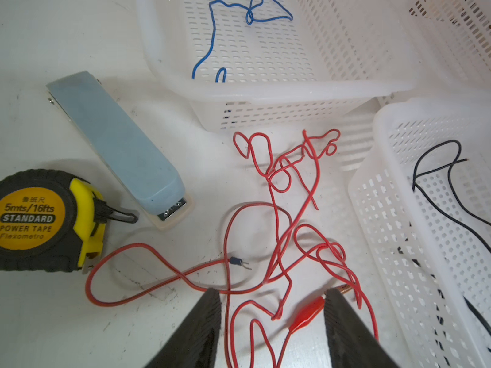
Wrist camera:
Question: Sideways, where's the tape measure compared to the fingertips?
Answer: 161 mm left

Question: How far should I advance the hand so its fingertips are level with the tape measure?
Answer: 62 mm

